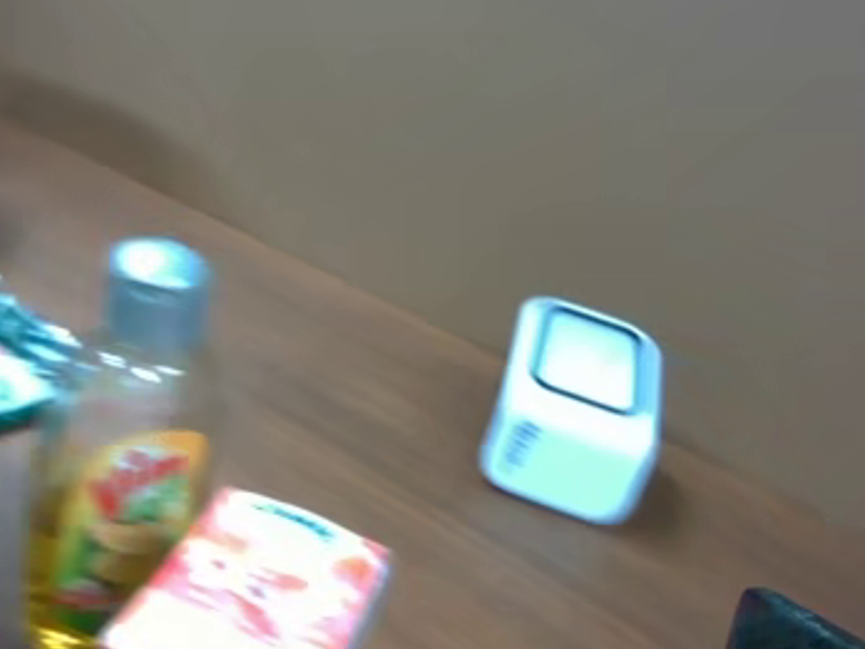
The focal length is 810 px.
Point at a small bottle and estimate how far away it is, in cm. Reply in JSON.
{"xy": [125, 461], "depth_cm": 25.6}
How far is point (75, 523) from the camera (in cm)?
26.7
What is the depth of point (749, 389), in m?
0.569
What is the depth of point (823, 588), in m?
0.482
